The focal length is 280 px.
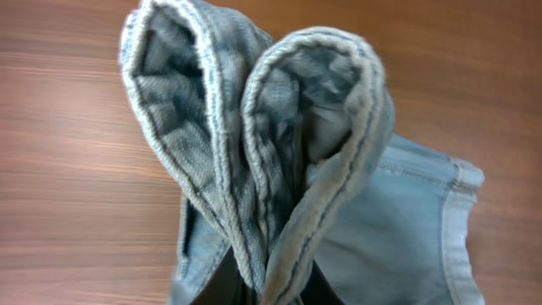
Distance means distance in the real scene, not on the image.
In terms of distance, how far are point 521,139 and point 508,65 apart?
4.29 inches

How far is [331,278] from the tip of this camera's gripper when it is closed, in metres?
0.264

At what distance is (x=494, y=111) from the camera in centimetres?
38.7

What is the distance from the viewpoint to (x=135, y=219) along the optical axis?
0.295 metres

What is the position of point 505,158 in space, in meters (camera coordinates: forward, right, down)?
(0.384, 0.330, 0.008)

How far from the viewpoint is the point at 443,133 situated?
37.0 cm

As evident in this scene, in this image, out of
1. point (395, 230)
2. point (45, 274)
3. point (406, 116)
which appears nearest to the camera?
point (45, 274)

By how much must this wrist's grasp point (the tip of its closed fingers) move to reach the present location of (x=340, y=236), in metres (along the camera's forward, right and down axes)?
(0.228, 0.082, 0.065)

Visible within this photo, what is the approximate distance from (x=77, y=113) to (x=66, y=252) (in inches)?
5.75

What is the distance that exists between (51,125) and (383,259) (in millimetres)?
406

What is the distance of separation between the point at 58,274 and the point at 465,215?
0.485 m

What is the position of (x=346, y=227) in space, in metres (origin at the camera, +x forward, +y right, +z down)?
(0.325, 0.089, 0.088)

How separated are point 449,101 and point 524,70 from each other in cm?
14.1

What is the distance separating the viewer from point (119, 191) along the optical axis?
295mm

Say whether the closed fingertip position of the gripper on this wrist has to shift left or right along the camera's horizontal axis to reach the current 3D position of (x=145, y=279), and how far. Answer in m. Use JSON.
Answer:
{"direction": "left", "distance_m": 0.134}

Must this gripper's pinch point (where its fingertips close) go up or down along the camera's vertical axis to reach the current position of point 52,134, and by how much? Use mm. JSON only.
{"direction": "up", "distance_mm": 54}

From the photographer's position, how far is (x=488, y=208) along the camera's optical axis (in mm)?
373

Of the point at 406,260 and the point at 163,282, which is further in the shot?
the point at 406,260

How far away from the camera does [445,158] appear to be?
0.363 m

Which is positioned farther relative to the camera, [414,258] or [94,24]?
[414,258]

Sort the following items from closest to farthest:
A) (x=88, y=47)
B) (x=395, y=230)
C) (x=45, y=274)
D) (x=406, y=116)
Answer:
(x=45, y=274) → (x=88, y=47) → (x=395, y=230) → (x=406, y=116)

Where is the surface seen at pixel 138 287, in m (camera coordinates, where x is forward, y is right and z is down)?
(0.291, -0.142, 0.143)

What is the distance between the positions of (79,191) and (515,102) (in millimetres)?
578

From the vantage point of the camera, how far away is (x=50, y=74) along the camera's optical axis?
11.50 inches

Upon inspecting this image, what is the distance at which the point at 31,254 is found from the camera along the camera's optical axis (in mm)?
276

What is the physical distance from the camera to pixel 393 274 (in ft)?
1.107
